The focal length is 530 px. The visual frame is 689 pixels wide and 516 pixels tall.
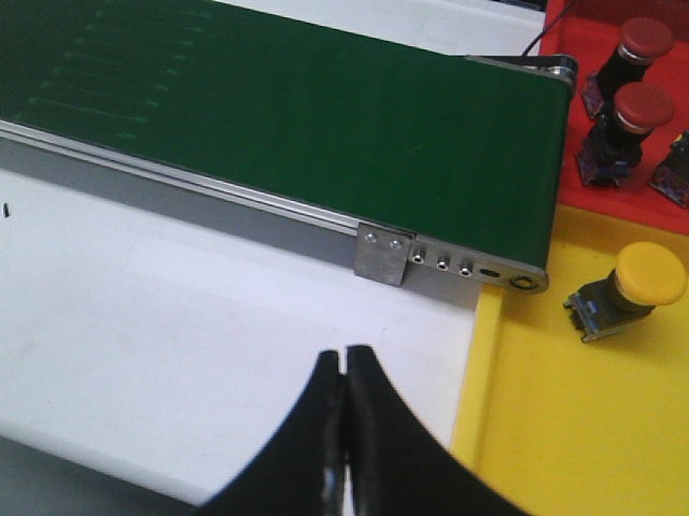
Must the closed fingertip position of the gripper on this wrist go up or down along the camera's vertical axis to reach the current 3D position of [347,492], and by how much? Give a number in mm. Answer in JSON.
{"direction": "down", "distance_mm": 82}

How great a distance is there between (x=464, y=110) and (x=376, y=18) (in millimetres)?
198

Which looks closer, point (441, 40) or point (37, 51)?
point (37, 51)

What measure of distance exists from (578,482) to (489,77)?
26.4 cm

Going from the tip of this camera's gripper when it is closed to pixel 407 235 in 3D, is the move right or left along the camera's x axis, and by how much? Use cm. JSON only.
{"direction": "right", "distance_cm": 3.6}

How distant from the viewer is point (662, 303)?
28.9cm

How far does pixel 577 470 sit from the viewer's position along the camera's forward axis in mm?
315

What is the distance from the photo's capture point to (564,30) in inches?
19.61

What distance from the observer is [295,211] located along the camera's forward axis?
32.3cm

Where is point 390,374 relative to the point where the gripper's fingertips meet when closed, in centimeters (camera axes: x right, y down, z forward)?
(2.9, 5.2, 22.7)

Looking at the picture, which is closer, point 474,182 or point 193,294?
point 474,182

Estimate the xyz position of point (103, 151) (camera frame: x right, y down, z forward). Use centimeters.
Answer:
(-14.8, -5.9, 33.4)

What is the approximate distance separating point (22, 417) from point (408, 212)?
26.6 cm

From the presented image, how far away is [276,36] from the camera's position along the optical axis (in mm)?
384

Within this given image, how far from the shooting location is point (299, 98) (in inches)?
14.09

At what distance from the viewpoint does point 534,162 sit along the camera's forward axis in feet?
1.107

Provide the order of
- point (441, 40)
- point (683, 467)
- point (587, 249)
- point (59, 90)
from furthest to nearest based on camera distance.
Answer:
point (441, 40)
point (587, 249)
point (59, 90)
point (683, 467)

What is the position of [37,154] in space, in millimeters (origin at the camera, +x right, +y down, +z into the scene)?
(-236, -71, 415)

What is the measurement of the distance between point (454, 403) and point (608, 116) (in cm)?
22.9

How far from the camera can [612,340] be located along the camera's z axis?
13.93 inches

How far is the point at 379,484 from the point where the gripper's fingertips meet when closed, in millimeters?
50

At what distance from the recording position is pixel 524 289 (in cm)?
31.5

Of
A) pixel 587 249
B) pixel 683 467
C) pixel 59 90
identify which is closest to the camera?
pixel 683 467

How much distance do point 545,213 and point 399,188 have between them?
0.088 metres

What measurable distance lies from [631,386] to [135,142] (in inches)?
13.79

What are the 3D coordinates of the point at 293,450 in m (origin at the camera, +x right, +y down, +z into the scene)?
(-0.007, 0.029, 0.075)

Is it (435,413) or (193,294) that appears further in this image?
(193,294)
